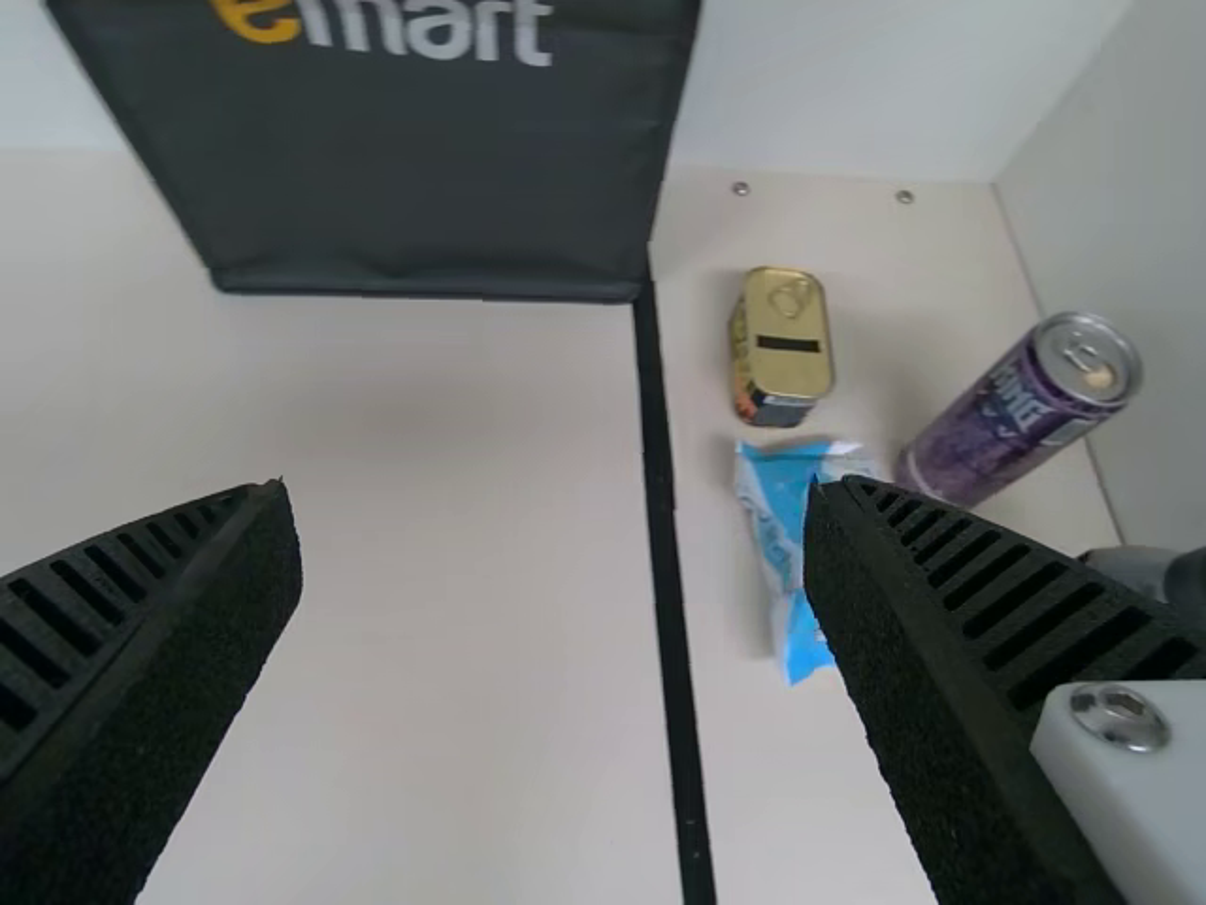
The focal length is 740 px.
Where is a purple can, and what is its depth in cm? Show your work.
Position in the image: (1075, 372)
Endpoints: (982, 377), (1052, 456)
Apparent size = √((1052 - 982)² + (456 - 377)²) = 106 px
True size ≈ 5.4 cm
Depth = focal length × true size / apparent size = 740 × 5.4 / 106 = 37.7 cm
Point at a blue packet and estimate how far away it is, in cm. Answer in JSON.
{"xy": [773, 476], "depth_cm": 42.8}
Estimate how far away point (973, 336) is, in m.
0.552
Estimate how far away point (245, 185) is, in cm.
42.4
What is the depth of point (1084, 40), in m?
0.514
